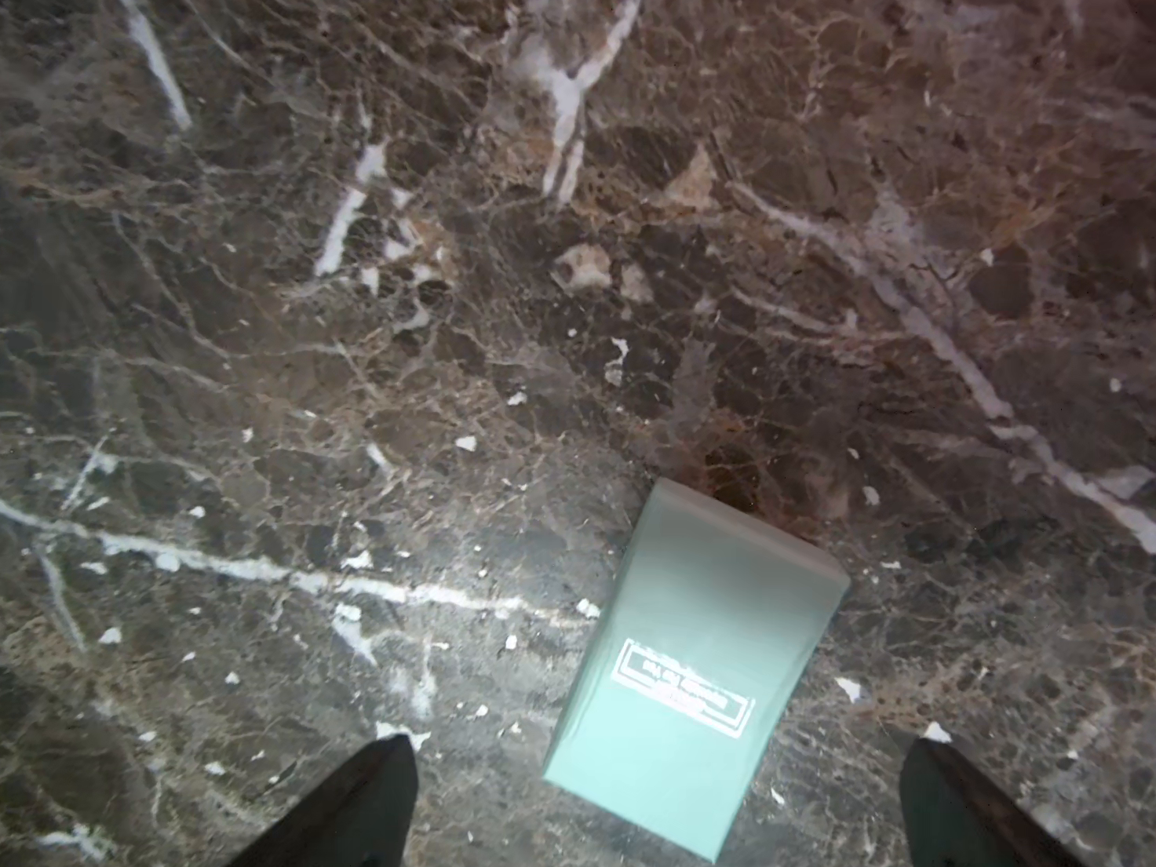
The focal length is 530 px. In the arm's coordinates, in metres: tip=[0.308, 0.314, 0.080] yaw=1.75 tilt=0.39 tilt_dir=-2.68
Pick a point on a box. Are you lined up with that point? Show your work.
Box: pixel (727, 594)
Spot straight below the gripper: (673, 672)
Gap right in the picture ≈ 0.014 m
Gap up in the picture ≈ 0.019 m
Picture right, in the arm's axes = (cos(yaw), sin(yaw)) = (cos(1.75), sin(1.75)) = (-0.178, 0.984)
Picture up, in the arm's axes = (-sin(yaw), cos(yaw)) = (-0.984, -0.178)
Move = gap right * picture right + gap up * picture up = 0.014 * (-0.178, 0.984) + 0.019 * (-0.984, -0.178) = (-0.021, 0.010) m
Target = tip + move = (0.308, 0.314) + (-0.021, 0.010) = (0.287, 0.324) m
Distance to move = sqrt((-0.021)^2 + 0.010^2) = 0.023 m
Lined up (within 0.02 m)? 0.023 >= 0.02, so no
